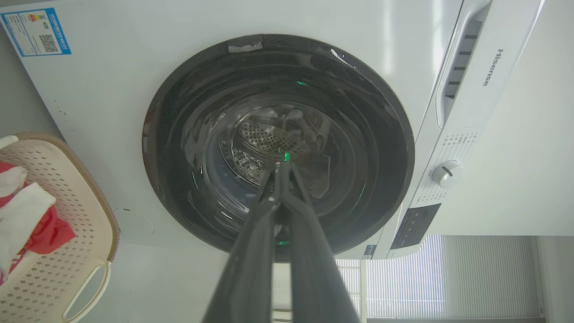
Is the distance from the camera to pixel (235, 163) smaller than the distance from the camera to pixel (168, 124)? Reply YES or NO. NO
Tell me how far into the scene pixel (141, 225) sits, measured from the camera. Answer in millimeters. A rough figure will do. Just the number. 582
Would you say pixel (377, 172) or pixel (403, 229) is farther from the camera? pixel (403, 229)
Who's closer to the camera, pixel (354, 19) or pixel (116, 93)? pixel (354, 19)
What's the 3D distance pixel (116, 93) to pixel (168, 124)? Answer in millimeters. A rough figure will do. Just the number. 118
